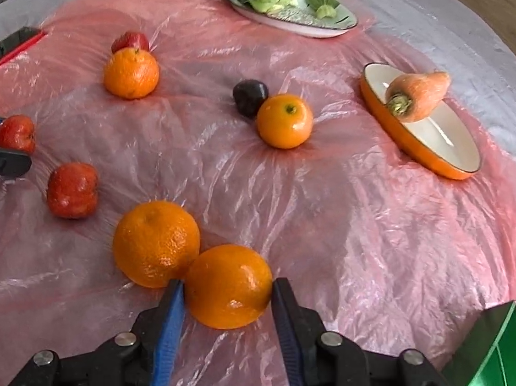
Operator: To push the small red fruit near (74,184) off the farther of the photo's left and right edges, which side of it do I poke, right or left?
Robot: Left.
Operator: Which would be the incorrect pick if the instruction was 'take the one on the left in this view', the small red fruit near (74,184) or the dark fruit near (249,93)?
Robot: The dark fruit.
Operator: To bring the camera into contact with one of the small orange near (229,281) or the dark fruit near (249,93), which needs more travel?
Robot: The dark fruit.
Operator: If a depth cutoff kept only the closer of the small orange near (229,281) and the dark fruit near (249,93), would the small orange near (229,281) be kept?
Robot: Yes.
